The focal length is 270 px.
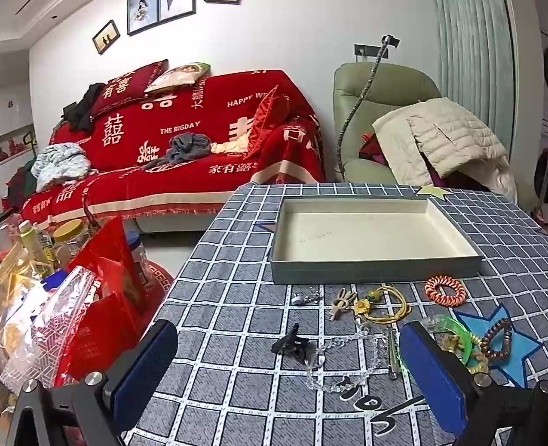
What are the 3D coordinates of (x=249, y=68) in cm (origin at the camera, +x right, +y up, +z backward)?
(-19.2, 116.4, -175.5)

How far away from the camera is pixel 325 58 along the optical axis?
1.656 metres

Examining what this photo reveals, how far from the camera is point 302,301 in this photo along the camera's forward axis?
11.39 inches

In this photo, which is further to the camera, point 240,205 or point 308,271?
point 240,205

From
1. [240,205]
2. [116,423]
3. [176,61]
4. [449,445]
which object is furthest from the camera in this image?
[176,61]

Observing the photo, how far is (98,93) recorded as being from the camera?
1.705 metres

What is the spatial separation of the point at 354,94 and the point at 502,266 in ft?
4.178

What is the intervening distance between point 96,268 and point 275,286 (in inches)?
15.28

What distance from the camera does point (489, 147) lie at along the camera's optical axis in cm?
72.3

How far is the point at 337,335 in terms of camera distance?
246mm

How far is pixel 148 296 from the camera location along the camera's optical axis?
613mm

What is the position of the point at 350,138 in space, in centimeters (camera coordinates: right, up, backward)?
(38.7, 43.5, -127.2)

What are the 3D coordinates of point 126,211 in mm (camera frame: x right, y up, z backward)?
(-823, 78, -1321)

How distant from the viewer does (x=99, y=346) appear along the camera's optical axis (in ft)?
0.999

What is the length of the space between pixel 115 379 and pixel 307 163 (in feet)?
3.597

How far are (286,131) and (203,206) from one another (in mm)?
525

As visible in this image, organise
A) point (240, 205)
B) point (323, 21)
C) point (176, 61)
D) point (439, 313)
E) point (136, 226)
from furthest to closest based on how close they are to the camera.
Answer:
point (176, 61) > point (323, 21) > point (136, 226) > point (240, 205) > point (439, 313)

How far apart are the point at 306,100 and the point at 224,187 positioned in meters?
1.043

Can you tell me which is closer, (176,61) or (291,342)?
(291,342)

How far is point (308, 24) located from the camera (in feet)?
5.124

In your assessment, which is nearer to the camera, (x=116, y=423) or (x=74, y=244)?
(x=116, y=423)

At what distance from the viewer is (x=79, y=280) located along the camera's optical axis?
311mm

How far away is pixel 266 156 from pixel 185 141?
0.637m
